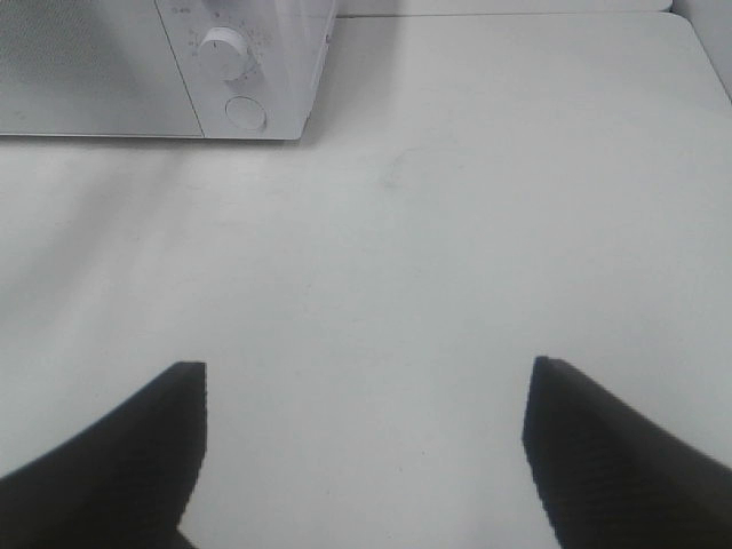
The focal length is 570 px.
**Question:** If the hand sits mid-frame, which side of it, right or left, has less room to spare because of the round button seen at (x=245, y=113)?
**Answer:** Left

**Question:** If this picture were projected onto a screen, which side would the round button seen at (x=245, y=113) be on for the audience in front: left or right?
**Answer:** Left

